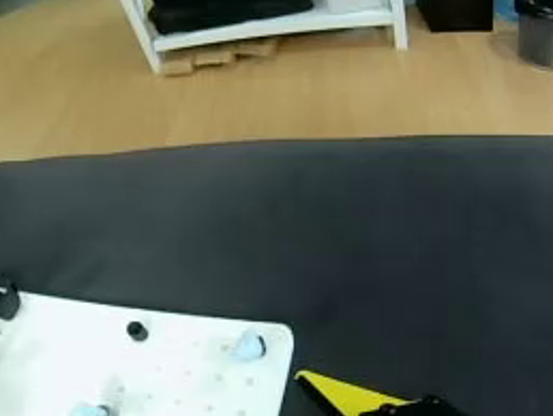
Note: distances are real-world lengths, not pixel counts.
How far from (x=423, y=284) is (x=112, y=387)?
0.212m

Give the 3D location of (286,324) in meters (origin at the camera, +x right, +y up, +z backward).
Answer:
(0.008, -0.073, -0.283)

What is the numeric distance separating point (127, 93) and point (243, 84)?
550mm

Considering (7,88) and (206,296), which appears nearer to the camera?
(206,296)

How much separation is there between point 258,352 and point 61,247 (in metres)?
0.205

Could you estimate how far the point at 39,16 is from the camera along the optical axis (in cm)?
306.9

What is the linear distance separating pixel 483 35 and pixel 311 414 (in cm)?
209.3

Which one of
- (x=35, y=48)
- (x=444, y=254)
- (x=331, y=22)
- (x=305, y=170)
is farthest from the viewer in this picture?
(x=35, y=48)

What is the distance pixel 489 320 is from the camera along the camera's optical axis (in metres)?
0.261

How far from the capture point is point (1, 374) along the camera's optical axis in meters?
0.273

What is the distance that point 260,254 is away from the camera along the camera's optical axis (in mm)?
324

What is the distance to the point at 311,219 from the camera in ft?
1.106

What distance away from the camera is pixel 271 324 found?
0.918 ft

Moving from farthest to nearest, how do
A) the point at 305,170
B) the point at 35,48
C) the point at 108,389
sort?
the point at 35,48 > the point at 305,170 > the point at 108,389

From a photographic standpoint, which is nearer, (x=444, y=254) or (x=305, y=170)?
(x=444, y=254)

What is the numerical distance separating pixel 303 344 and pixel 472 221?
0.498 ft

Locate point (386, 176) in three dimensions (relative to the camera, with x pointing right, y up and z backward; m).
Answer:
(0.089, 0.024, -0.353)

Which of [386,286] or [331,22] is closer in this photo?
[386,286]

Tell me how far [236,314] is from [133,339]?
0.234ft

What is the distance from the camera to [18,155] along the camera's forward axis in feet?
5.824

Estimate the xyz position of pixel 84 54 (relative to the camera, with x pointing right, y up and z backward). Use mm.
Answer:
(-1048, 894, -2319)

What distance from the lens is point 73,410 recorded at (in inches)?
9.85

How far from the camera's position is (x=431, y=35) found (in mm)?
1824
